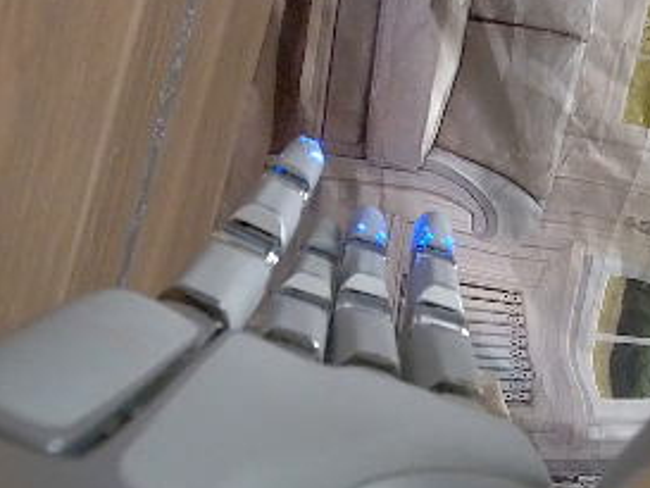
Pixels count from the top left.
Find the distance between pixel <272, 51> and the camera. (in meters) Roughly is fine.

0.64

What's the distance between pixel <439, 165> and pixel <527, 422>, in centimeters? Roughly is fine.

31

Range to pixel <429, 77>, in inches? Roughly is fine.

25

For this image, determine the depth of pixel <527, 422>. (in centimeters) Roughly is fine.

62

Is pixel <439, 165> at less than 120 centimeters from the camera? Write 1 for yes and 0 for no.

1

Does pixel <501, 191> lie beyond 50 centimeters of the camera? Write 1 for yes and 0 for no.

1

